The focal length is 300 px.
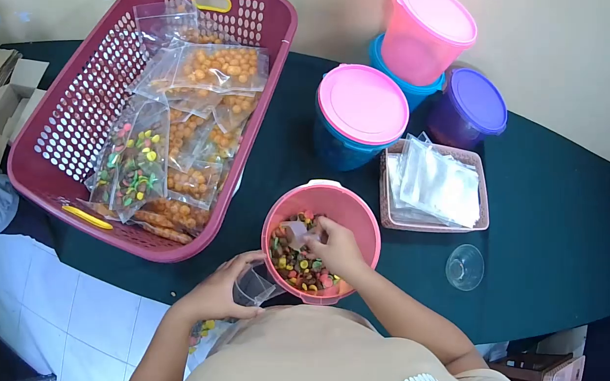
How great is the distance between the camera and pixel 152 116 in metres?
0.618

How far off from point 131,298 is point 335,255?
50.50 inches

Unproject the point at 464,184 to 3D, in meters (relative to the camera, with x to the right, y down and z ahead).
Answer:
(0.447, -0.008, 0.754)

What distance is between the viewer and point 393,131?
629 mm

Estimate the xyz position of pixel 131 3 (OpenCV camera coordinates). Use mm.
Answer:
(-397, -433, 511)

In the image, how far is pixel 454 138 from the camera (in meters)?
0.813

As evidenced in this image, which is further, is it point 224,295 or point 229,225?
point 229,225

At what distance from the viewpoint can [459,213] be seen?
72.2cm

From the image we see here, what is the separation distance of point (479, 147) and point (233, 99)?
74.6cm

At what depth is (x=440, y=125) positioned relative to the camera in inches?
33.28

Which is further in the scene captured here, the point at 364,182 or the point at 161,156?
the point at 364,182

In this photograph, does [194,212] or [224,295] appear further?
[194,212]

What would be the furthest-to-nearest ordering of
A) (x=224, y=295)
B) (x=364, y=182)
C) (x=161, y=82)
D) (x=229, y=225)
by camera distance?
(x=364, y=182), (x=229, y=225), (x=161, y=82), (x=224, y=295)

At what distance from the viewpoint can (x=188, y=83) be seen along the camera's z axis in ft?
1.894

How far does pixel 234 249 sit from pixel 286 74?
0.499 meters

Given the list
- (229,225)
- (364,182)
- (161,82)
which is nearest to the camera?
(161,82)

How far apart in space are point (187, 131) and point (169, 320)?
415mm

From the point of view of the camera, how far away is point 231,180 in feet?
1.336

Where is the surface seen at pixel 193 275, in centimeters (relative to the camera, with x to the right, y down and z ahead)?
(-24.6, 19.7, 62.5)

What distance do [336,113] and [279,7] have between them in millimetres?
255

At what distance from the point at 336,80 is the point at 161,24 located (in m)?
0.467

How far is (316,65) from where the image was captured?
80.2cm

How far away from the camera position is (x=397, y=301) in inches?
16.46
